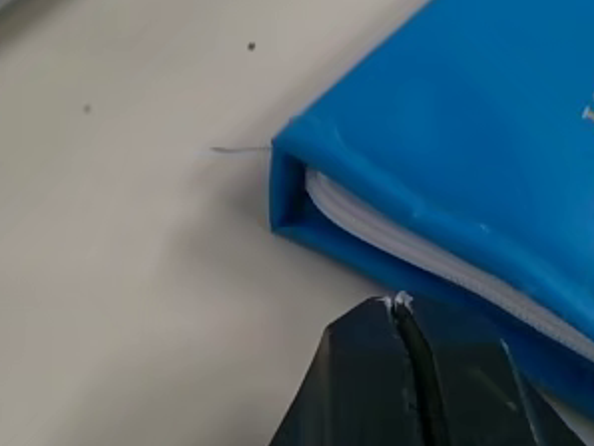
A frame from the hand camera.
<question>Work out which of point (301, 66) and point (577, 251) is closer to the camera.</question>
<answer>Point (577, 251).</answer>
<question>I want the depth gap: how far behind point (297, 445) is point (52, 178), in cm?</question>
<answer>Point (52, 178) is 6.5 centimeters farther back.</answer>
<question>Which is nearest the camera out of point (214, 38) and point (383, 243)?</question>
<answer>Point (383, 243), by the look of it.</answer>
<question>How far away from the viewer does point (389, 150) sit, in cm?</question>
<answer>Depth: 12.5 centimeters.</answer>
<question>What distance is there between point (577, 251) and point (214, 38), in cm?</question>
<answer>~8.8 centimeters</answer>
